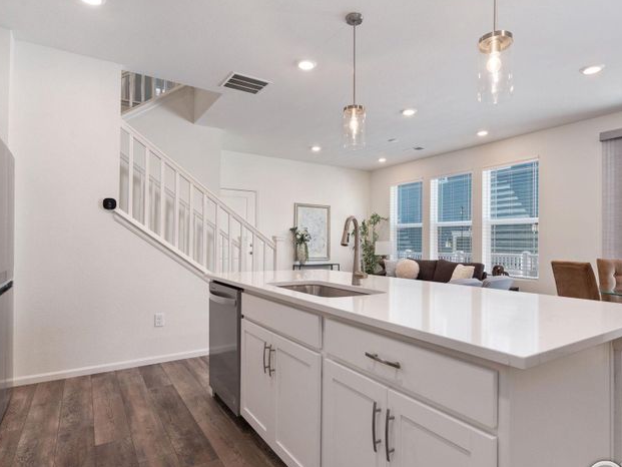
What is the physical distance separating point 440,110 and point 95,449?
4.41 m

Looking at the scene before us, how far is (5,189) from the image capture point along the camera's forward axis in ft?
8.18

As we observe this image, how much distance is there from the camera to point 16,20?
2.89 metres

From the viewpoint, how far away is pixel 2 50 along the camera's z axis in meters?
3.00

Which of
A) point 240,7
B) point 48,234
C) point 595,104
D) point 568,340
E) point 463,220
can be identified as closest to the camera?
point 568,340

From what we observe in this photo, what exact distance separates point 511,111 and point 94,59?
4.30 m

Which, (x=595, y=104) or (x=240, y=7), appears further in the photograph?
(x=595, y=104)

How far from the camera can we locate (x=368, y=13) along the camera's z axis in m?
2.56

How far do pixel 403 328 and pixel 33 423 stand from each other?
8.33 ft

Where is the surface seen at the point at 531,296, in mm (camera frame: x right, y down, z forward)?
(993, 282, 1638)

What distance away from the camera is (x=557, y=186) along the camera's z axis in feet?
15.8

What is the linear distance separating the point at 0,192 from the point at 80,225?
3.34 feet

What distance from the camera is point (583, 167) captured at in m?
4.51

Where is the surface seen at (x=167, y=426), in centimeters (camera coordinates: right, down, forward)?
(-86, 116, 234)

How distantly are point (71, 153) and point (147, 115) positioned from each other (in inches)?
74.5

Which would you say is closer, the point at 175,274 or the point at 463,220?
the point at 175,274

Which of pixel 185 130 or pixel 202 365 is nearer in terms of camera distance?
pixel 202 365

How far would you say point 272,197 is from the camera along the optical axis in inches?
280

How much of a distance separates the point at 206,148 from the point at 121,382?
325cm

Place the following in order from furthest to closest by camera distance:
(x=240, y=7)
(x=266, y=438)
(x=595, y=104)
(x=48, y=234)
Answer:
(x=595, y=104) → (x=48, y=234) → (x=240, y=7) → (x=266, y=438)

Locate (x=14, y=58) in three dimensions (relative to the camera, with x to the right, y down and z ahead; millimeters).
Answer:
(-2268, -1341, 3148)

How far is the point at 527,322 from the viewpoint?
114 cm

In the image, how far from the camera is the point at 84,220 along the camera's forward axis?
335cm
